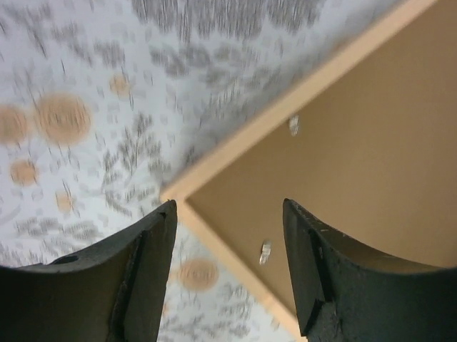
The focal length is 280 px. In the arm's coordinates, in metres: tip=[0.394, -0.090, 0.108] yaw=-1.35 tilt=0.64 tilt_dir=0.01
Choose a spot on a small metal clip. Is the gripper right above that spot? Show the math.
Small metal clip: pixel (265, 252)
Spot straight below the gripper: (212, 169)
Offset right in the image ≈ 0.052 m
Offset up in the image ≈ -0.089 m
Image right, in the arm's axes = (cos(yaw), sin(yaw)) = (cos(-1.35), sin(-1.35)) = (0.219, -0.976)
Image up, in the arm's axes = (-sin(yaw), cos(yaw)) = (0.976, 0.219)
Move = offset right * image right + offset up * image up = 0.052 * (0.219, -0.976) + (-0.089) * (0.976, 0.219) = (-0.075, -0.070) m
New position = tip + move = (0.394, -0.090) + (-0.075, -0.070) = (0.319, -0.160) m
Distance to move = sqrt((-0.075)^2 + (-0.070)^2) = 0.103 m
Lined up (within 0.02 m)? 0.103 >= 0.02, so no
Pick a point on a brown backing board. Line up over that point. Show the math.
Brown backing board: pixel (368, 164)
Spot straight below the gripper: (212, 169)
Offset right in the image ≈ 0.151 m
Offset up in the image ≈ -0.002 m
Image right, in the arm's axes = (cos(yaw), sin(yaw)) = (cos(-1.35), sin(-1.35)) = (0.219, -0.976)
Image up, in the arm's axes = (-sin(yaw), cos(yaw)) = (0.976, 0.219)
Move = offset right * image right + offset up * image up = 0.151 * (0.219, -0.976) + (-0.002) * (0.976, 0.219) = (0.031, -0.148) m
New position = tip + move = (0.394, -0.090) + (0.031, -0.148) = (0.425, -0.238) m
Distance to move = sqrt(0.031^2 + (-0.148)^2) = 0.151 m
Lined up before the move (within 0.02 m)? 0.151 >= 0.02, so no
